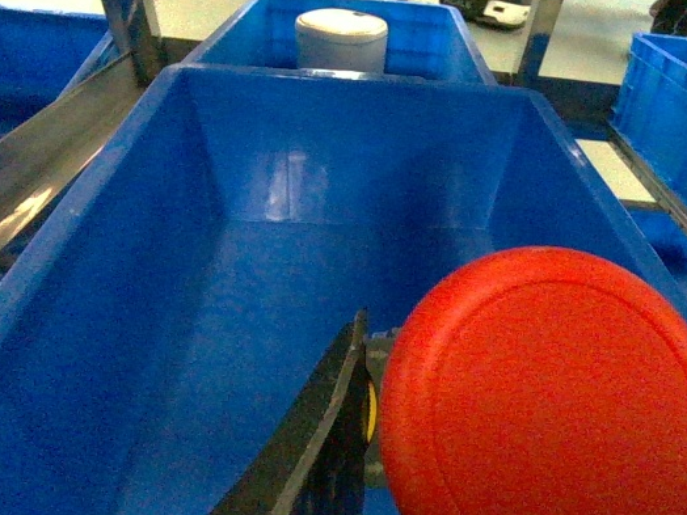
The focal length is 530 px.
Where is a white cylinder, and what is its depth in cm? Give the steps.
Location: (342, 38)
Endpoints: (295, 36), (385, 43)
Span in the image = √((385 - 295)² + (43 - 36)²) = 90 px
Real span ≈ 14.0 cm
Distance from the camera = focal length · real span / span in the image = 530 · 14.0 / 90 = 82.4 cm
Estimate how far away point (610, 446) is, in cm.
6.0
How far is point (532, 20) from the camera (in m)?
0.843
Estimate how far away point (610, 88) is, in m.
0.973
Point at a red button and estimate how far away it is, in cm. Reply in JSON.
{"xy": [555, 404], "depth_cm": 6.0}
